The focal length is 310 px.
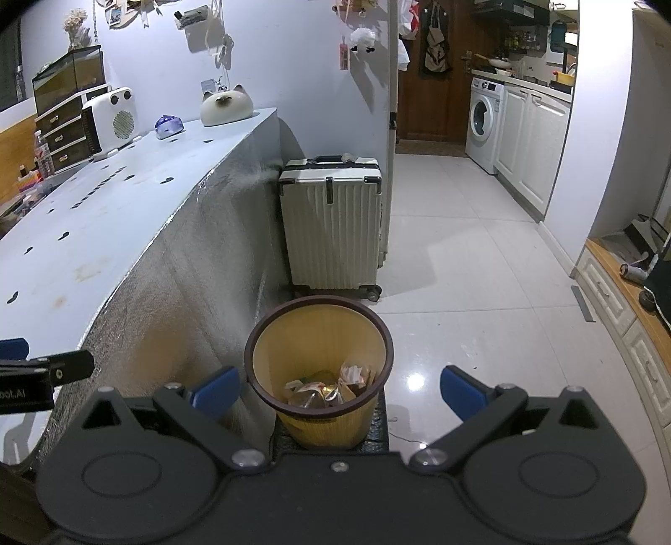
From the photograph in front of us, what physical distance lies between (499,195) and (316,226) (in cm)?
166.4

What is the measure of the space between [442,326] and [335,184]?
669 millimetres

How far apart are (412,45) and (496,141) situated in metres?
1.252

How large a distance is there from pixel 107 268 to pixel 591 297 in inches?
69.20

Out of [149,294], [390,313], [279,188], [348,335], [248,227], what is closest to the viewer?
[149,294]

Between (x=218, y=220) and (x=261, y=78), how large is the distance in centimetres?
73.5

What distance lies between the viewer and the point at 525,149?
1.709 m

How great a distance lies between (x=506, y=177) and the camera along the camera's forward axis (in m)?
2.071

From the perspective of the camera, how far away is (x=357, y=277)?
1.230 m

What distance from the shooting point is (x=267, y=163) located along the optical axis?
0.858 m

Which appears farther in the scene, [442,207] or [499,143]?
[499,143]

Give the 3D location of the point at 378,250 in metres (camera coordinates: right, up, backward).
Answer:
(0.130, 0.151, -1.140)

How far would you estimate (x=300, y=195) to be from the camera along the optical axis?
98.3cm

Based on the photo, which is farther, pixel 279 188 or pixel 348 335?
pixel 279 188

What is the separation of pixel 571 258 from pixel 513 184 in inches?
34.31

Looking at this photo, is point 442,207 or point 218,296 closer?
point 218,296

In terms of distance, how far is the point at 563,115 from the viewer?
3.975 ft

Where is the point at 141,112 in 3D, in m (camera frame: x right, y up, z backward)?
(-0.831, 0.741, -0.929)

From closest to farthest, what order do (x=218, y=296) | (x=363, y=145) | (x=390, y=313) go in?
(x=218, y=296)
(x=363, y=145)
(x=390, y=313)

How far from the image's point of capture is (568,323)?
3.717ft

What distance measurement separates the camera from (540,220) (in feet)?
5.491

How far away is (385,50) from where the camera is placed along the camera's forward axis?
2.705 feet

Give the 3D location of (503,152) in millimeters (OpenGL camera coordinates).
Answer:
(1268, 1092, -2046)
